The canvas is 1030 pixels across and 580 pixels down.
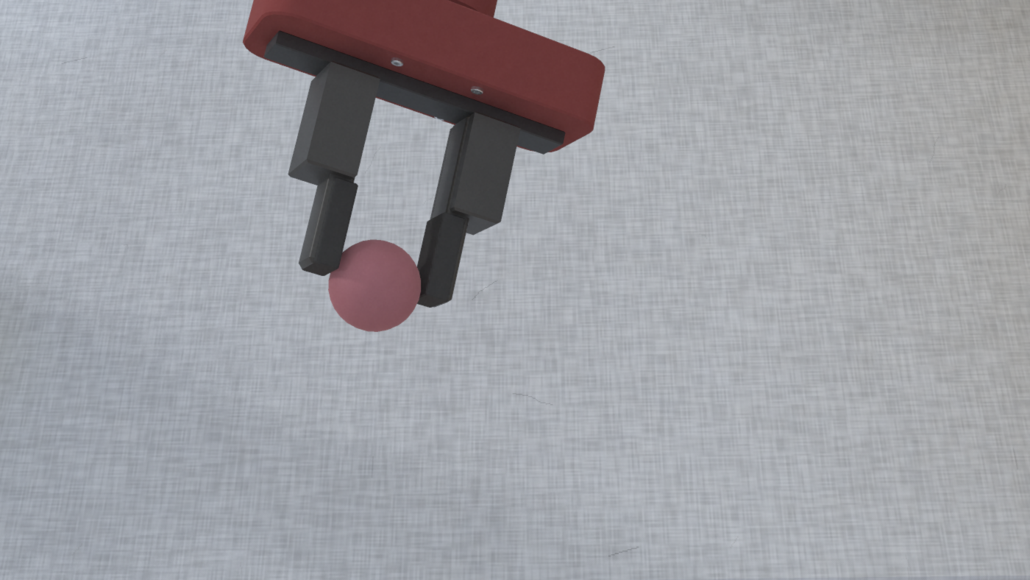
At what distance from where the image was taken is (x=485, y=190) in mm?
568

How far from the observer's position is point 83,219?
2.645 ft

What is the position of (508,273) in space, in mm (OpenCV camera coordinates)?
(-4, -9, 779)

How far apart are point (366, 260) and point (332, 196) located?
27 mm

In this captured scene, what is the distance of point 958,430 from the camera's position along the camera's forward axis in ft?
2.36

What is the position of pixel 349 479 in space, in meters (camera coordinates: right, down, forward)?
(-0.082, 0.094, 0.716)

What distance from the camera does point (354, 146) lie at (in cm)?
54.8

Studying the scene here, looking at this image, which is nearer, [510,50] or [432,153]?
[510,50]

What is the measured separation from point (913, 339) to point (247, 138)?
15.31 inches

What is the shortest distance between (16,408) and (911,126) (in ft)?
1.69

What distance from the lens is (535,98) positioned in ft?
1.86

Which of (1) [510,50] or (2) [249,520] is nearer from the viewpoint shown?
(1) [510,50]

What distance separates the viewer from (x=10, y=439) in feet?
2.41

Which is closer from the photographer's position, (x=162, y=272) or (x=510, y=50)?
(x=510, y=50)

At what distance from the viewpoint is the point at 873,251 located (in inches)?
30.68

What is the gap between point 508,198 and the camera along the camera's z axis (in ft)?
2.64

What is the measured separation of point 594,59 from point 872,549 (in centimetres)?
27.9

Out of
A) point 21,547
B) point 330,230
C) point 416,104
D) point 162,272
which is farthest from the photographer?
point 162,272

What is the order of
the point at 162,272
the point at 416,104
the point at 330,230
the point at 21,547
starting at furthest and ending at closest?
the point at 162,272 > the point at 21,547 > the point at 416,104 > the point at 330,230

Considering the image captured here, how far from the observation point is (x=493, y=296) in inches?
30.36

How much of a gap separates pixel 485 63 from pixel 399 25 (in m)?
0.04

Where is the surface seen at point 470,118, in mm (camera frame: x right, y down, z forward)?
(-18, -68, 574)

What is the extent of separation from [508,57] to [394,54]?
0.153 ft
